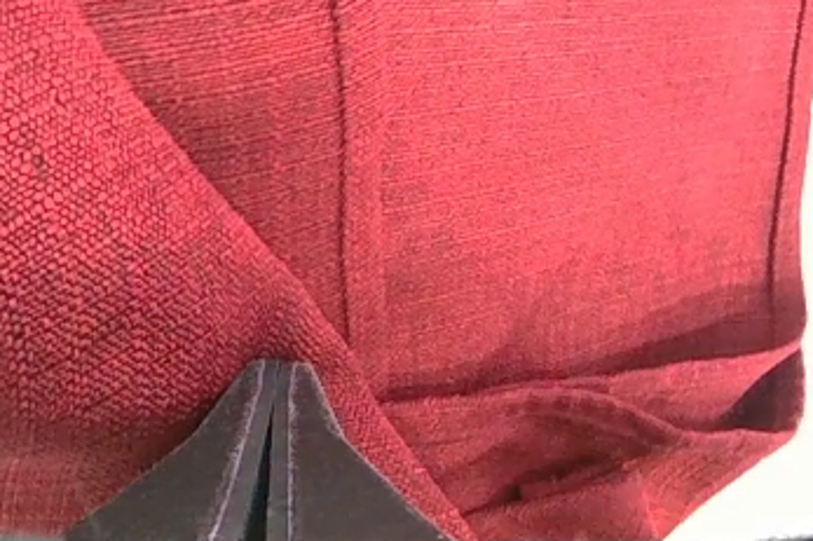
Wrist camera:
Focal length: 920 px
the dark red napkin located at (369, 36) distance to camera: 15.1 cm.
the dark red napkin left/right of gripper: Right.
